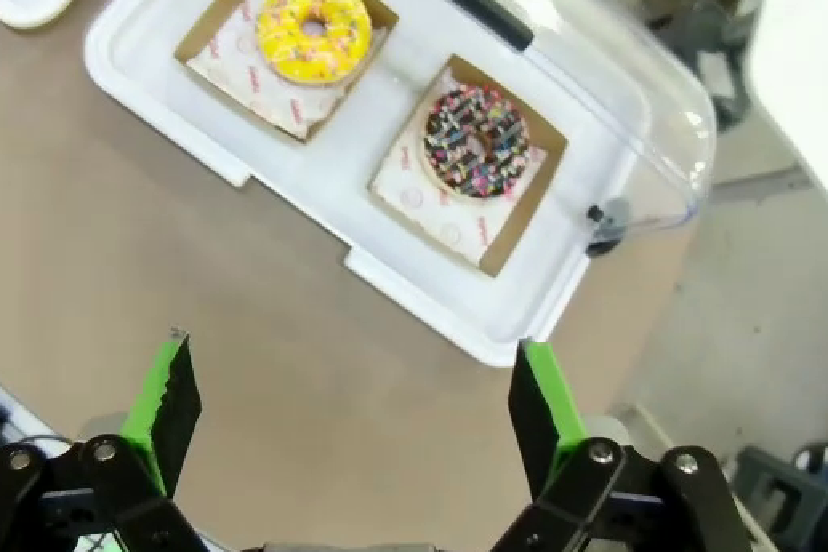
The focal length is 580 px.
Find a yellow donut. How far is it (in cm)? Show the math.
Pixel: (306, 60)
Endpoints: (257, 29), (370, 29)
Span in the image = 370 - 257 = 113 px
True span ≈ 9.3 cm
Depth = focal length * true span / span in the image = 580 * 9.3 / 113 = 47.7 cm
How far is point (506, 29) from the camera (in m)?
0.305
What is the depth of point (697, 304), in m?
1.451
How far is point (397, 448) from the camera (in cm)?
45.8
